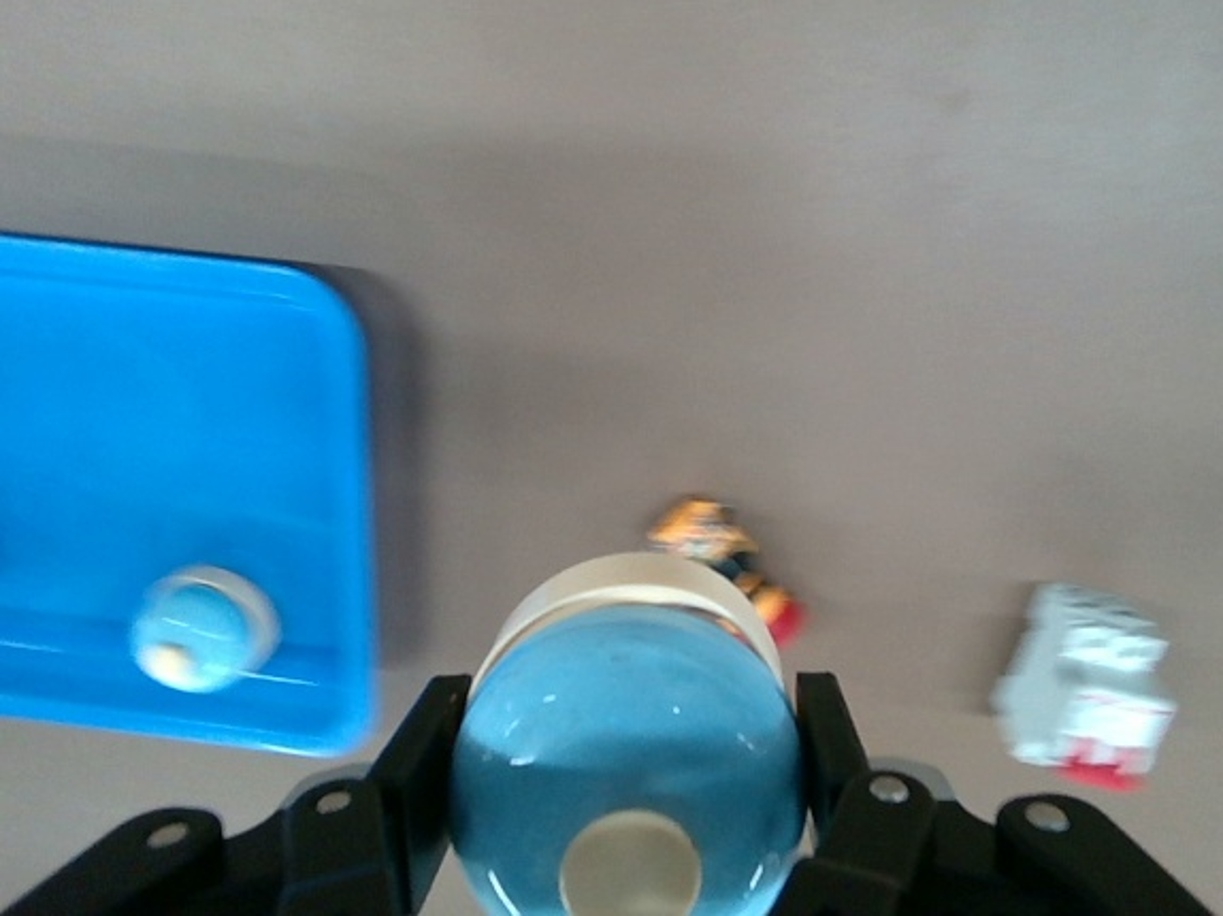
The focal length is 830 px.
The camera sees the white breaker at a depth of 358 millimeters.
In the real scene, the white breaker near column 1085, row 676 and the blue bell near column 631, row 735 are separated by 309 millimeters, point to point.
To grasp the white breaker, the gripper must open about 77 millimeters.
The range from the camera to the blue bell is 118 millimeters.
